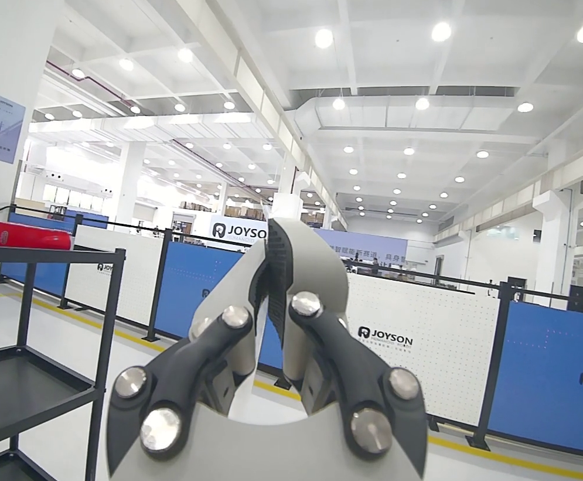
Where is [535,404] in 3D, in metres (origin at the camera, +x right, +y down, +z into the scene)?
(1.606, 1.085, 1.886)

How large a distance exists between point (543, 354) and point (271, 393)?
1957 millimetres

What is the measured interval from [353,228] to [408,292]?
5563 mm

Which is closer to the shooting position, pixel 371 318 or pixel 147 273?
pixel 371 318

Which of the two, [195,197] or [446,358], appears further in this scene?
[195,197]

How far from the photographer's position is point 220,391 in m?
0.08

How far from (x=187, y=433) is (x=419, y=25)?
4670 mm

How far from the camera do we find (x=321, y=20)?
3544 mm

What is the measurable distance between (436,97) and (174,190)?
5.84m

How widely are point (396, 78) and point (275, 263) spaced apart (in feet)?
16.97

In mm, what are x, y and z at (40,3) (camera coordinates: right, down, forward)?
(-2855, -2683, 2709)

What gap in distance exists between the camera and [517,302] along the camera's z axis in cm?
195.1

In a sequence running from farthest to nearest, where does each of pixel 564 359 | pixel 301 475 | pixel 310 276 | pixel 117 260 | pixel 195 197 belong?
pixel 195 197 > pixel 564 359 > pixel 117 260 > pixel 310 276 > pixel 301 475

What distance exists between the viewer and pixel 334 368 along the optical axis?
0.241 ft

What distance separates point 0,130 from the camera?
2.81 m

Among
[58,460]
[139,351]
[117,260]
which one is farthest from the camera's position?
[139,351]

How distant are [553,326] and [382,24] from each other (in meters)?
3.79

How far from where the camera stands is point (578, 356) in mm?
1832

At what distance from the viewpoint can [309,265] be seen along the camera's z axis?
9.9cm

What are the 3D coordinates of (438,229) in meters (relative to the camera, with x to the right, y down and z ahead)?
(3.735, -0.228, 7.360)

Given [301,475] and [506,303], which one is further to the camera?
[506,303]

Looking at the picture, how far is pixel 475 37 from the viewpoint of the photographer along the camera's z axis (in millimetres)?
3418

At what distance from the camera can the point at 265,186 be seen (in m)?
7.05
